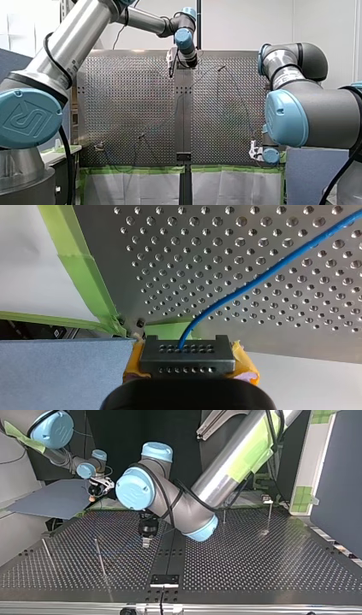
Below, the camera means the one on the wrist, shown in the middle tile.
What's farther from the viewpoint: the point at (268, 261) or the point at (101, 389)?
the point at (101, 389)
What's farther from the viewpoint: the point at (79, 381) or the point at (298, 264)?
the point at (79, 381)
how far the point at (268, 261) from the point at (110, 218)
155 millimeters
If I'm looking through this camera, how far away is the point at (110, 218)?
244 millimeters
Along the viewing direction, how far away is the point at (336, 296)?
262 millimeters
